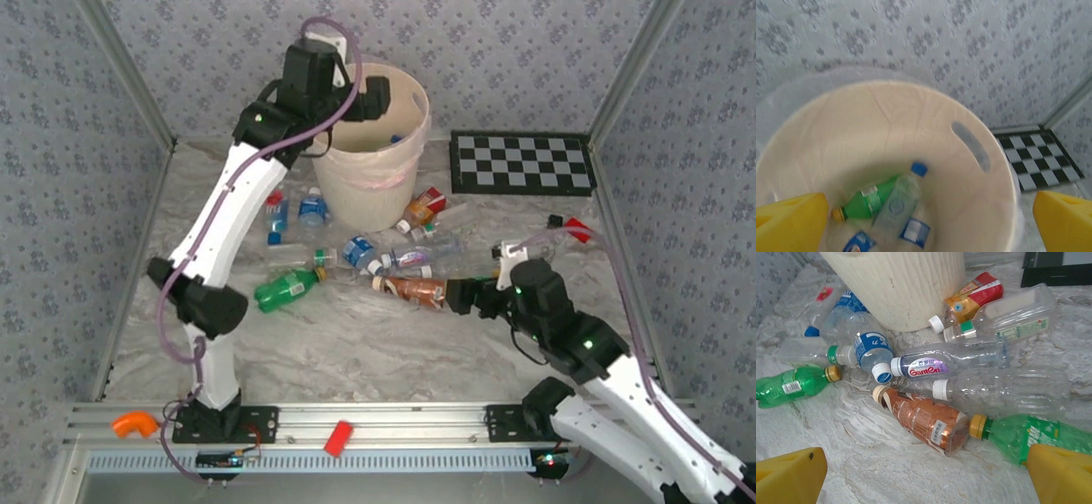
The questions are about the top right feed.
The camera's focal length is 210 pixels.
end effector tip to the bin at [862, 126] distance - 26.1 cm
